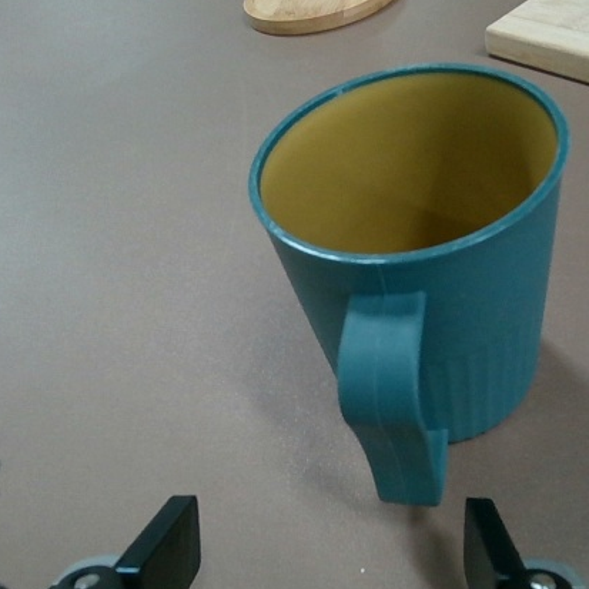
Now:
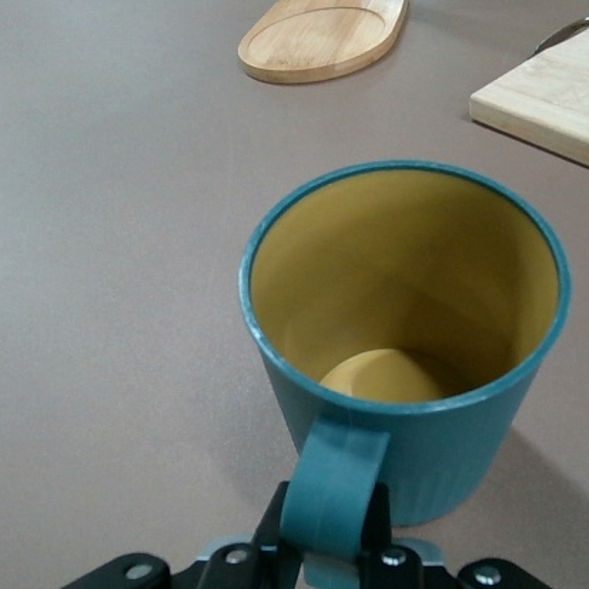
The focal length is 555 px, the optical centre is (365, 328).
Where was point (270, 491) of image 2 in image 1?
[309, 413]
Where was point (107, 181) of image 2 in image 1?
[121, 139]
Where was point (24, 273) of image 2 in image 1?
[45, 229]
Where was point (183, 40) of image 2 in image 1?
[185, 1]
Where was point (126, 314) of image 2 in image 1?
[150, 260]
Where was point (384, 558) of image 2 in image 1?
on the gripper
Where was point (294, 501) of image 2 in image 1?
[349, 377]
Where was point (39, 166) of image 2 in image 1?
[51, 129]
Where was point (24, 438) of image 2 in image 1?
[59, 381]
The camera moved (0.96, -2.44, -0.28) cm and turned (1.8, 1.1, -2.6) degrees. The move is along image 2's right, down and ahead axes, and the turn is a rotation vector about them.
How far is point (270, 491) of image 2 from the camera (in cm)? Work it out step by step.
In image 1: (309, 413)
Lens distortion: small
Corrected for the turn = (309, 413) rotated by (-1.8, -1.1, 2.6) degrees = (294, 428)
Parallax in y = 428 − 491 = -63 px
Pixels from centre = 428 − 328 = 100 px
Depth = (focal length × move down − pixels from centre × move ahead) / parallax = (555 × (-2.44) − 100 × (-0.28)) / (-63) = (-1354.2 − (-28)) / (-63) = -1326.2 / (-63) = 21.1 cm
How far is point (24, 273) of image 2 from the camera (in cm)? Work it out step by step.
In image 1: (45, 229)
Lens distortion: small
Corrected for the turn = (45, 229) rotated by (-1.8, -1.1, 2.6) degrees = (37, 231)
Parallax in y = 231 − 273 = -42 px
Pixels from centre = 231 − 328 = -97 px
Depth = (focal length × move down − pixels from centre × move ahead) / parallax = (555 × (-2.44) − (-97) × (-0.28)) / (-42) = (-1354.2 − 27.16) / (-42) = -1381.36 / (-42) = 32.9 cm
